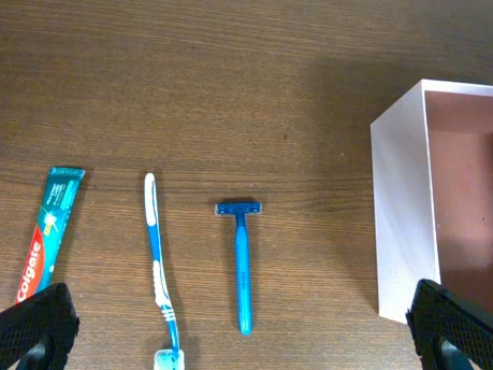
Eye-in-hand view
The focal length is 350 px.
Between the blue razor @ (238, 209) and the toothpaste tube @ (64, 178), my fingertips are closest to the blue razor.
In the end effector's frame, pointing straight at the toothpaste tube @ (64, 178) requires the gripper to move down.
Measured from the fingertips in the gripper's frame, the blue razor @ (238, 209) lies 0.6 cm to the left, 9.5 cm down and 20.4 cm forward.
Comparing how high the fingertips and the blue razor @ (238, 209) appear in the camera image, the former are lower.
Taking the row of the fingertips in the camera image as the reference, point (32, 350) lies below it.
